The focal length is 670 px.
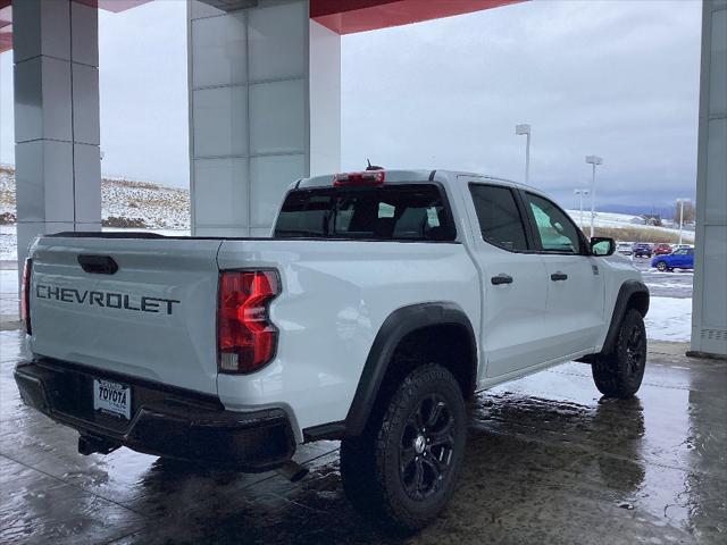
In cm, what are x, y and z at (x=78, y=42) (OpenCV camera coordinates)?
(-476, -385, 1123)

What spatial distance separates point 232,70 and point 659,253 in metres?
33.0

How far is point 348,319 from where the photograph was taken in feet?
9.69

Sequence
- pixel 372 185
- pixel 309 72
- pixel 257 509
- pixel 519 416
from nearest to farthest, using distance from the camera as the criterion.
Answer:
pixel 257 509
pixel 372 185
pixel 519 416
pixel 309 72

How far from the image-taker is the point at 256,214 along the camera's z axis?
11.7 metres

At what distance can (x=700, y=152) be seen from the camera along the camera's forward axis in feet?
27.1

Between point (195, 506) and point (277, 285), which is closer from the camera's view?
point (277, 285)

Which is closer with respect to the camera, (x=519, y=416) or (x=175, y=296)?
(x=175, y=296)

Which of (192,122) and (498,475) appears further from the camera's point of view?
(192,122)

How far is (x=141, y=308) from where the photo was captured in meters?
2.90

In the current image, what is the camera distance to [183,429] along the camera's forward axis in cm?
267

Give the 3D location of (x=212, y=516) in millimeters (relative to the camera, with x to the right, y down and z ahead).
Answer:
(-807, 1307, 3600)

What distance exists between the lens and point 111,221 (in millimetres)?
68250

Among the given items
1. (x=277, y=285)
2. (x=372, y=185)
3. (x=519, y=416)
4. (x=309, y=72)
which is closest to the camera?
(x=277, y=285)

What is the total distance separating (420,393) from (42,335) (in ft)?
6.51

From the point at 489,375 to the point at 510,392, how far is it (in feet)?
8.33

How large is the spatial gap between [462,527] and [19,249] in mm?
10249

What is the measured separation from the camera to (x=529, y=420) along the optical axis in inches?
213

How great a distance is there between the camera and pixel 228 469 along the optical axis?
107 inches

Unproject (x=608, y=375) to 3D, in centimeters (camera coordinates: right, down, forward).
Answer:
(218, 91, 597)

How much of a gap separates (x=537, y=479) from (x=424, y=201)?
1.84 metres

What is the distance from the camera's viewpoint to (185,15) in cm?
1245

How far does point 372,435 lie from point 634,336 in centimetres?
388
